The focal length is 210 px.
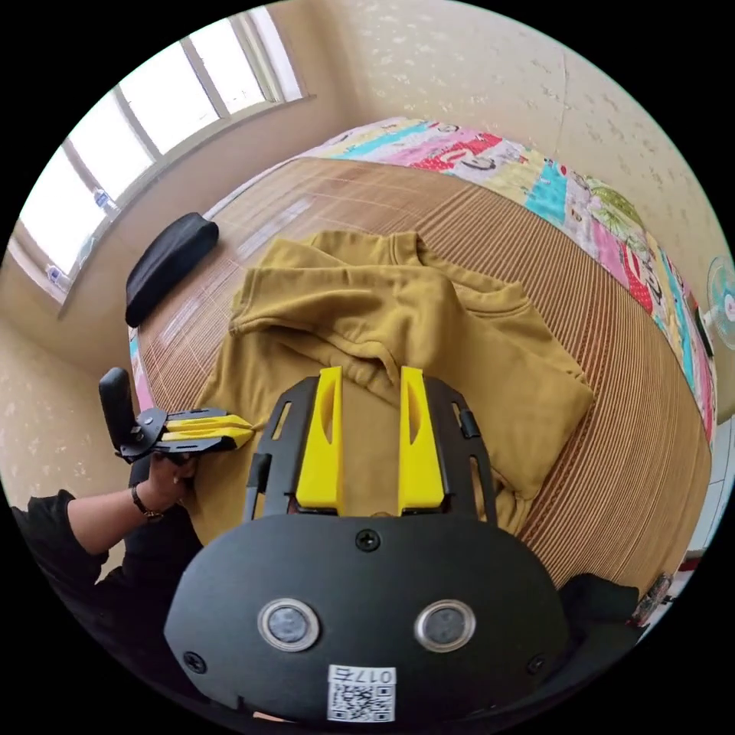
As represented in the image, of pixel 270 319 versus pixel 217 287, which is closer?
pixel 270 319

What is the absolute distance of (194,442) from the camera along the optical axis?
214 millimetres

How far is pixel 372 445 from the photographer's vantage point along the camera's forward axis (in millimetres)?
226

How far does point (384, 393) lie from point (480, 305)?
17.7 centimetres

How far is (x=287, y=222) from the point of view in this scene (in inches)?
15.92

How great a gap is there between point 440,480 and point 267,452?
6.3cm

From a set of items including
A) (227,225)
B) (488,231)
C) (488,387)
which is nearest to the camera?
(488,387)

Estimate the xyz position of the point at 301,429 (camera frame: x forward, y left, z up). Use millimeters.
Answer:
(82, 26, -21)

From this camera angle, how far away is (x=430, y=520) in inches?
1.88

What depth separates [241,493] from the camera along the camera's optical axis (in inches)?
9.31

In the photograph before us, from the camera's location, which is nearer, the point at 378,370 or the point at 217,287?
the point at 378,370

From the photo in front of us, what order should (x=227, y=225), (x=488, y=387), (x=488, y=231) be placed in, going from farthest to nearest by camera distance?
(x=227, y=225) → (x=488, y=231) → (x=488, y=387)

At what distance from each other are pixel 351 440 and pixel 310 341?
134mm

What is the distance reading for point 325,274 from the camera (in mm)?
285

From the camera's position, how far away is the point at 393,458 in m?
0.22

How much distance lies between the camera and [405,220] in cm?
34.3

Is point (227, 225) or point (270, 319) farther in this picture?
point (227, 225)

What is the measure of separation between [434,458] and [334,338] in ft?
0.70

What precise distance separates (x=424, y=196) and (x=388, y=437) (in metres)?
0.50

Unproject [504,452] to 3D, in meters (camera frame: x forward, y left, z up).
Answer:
(0.186, -0.143, -0.079)

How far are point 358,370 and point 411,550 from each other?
20.9 centimetres

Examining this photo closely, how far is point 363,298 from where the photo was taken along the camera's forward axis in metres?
0.27

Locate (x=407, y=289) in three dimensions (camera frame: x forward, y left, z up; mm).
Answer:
(254, -52, 109)
